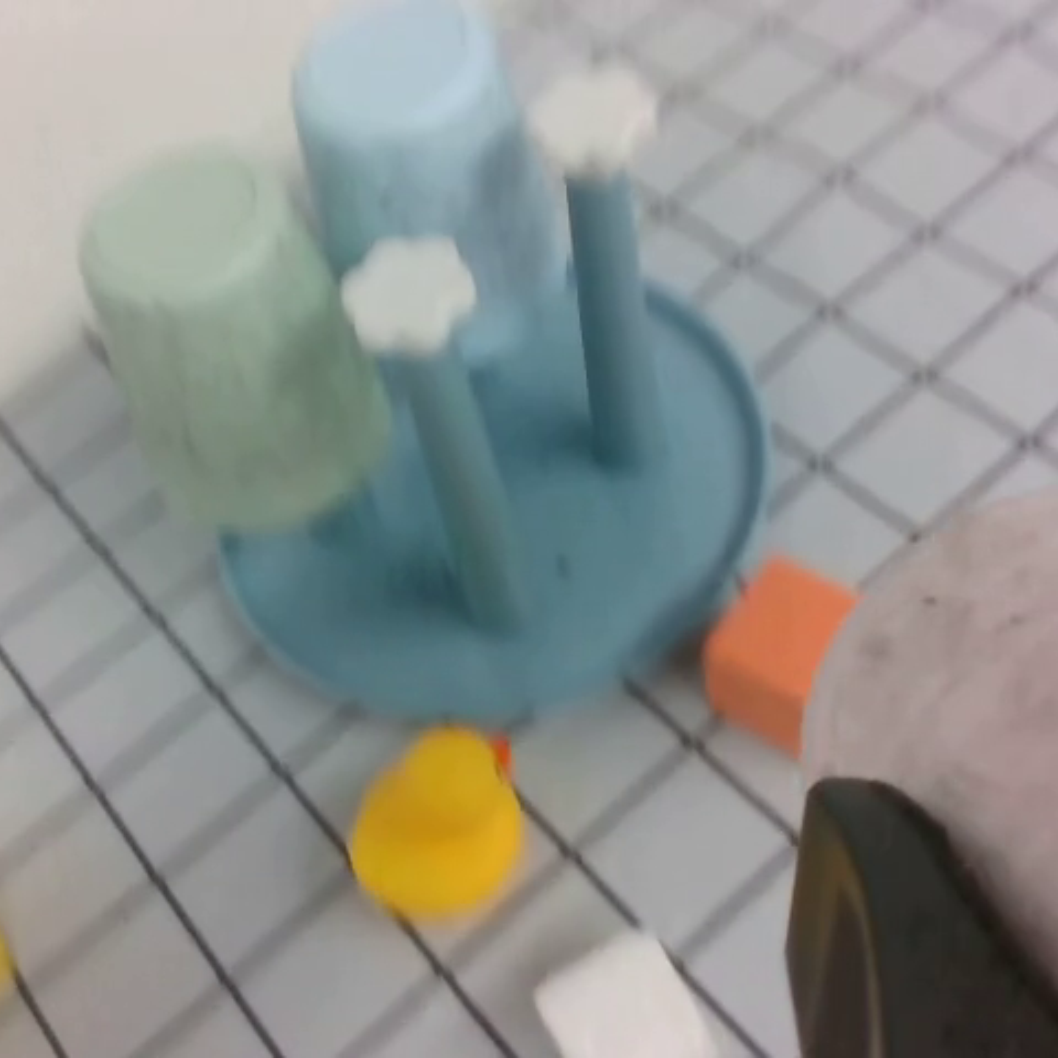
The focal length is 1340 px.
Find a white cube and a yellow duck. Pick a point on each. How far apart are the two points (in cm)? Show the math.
White cube: at (627, 1006), depth ≈ 33.1 cm
Yellow duck: at (441, 829), depth ≈ 37.6 cm
Offset in the image plane ≈ 5.5 cm
Depth offset = 37.6 - 33.1 = 4.5 cm
Distance = sqrt(offset in the image plane^2 + depth offset^2) = sqrt(5.5^2 + 4.5^2) = 7.1 cm
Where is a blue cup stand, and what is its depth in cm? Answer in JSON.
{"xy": [693, 519], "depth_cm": 44.2}
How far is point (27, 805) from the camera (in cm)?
44.0
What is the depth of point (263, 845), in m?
0.414
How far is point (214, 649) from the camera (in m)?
0.459
